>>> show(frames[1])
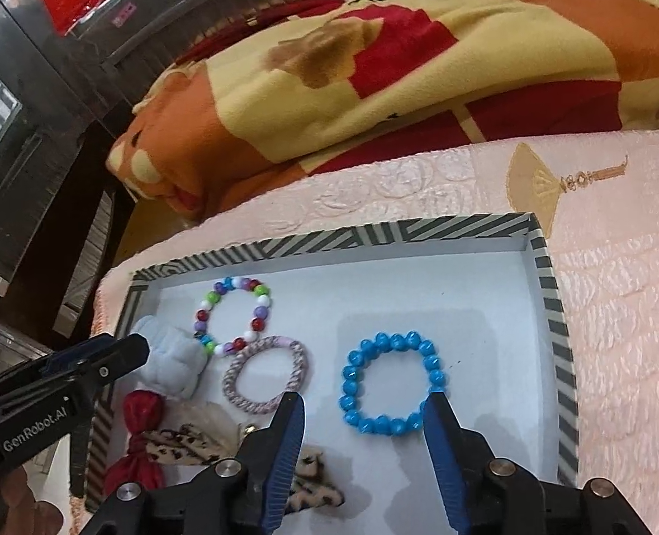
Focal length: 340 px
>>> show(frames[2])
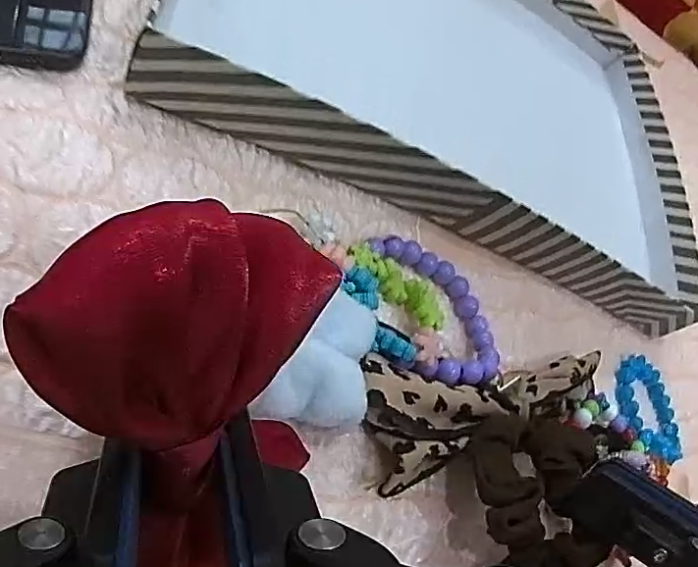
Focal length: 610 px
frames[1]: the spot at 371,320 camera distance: 0.209 m.
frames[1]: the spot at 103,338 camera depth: 0.188 m.
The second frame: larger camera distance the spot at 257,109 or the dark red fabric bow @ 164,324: The spot at 257,109.
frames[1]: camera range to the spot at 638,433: 0.112 m.
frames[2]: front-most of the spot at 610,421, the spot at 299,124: The spot at 299,124.
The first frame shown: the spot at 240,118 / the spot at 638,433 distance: 0.325 m.
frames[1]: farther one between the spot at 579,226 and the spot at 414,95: The spot at 414,95.
